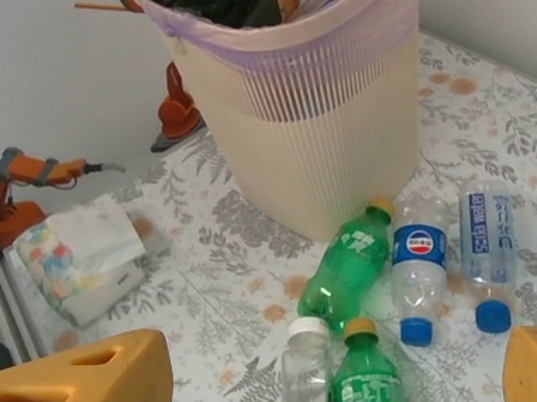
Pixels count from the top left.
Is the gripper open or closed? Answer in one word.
Open
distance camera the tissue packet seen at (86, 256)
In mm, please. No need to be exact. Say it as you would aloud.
six hundred twenty-three millimetres
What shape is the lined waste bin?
It is a rounded bin that gets narrower towards its base.
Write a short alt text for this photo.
A robot gripper's view of plastic bottles beside a bin on a floral-patterned surface.
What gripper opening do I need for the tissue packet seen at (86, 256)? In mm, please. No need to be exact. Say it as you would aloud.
one hundred eighteen millimetres
